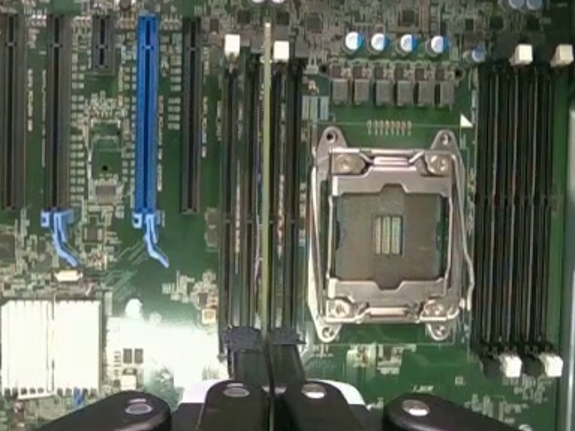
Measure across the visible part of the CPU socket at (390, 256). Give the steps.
Physical size: about 8.3 cm
Opposite edges: (390, 150), (390, 322)
Apparent size = 322 - 150 = 172 px
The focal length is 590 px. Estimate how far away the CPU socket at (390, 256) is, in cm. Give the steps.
Depth = focal length * physical size / apparent size = 590 * 8.3 / 172 = 28.5 cm
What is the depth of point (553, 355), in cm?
27.9
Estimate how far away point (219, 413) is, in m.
0.099
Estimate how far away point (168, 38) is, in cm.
27.6
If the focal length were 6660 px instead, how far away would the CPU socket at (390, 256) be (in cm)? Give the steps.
Depth = focal length * physical size / apparent size = 6660 * 8.3 / 172 = 321.4 cm
